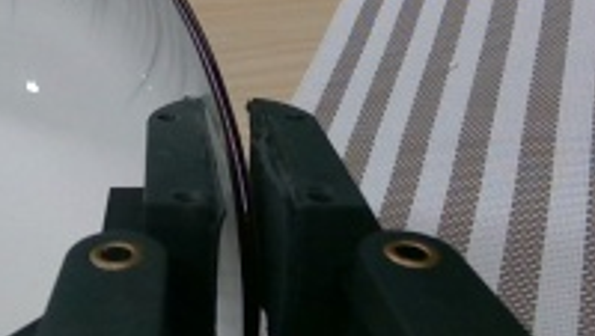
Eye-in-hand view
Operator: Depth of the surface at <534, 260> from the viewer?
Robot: 23.3 centimeters
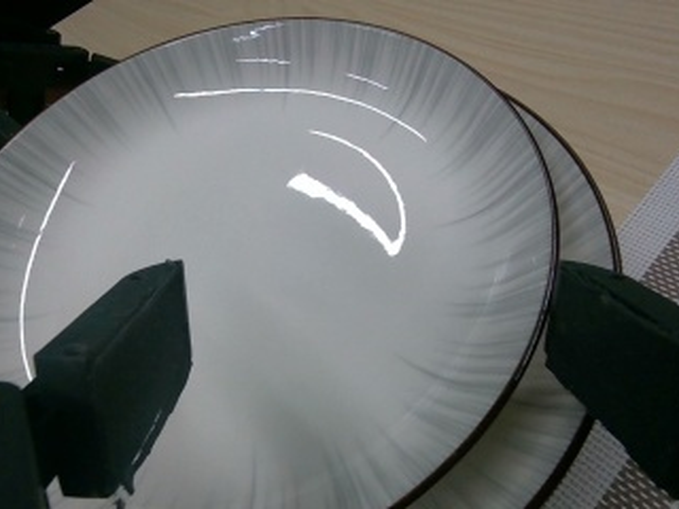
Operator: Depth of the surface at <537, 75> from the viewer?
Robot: 21.1 centimeters
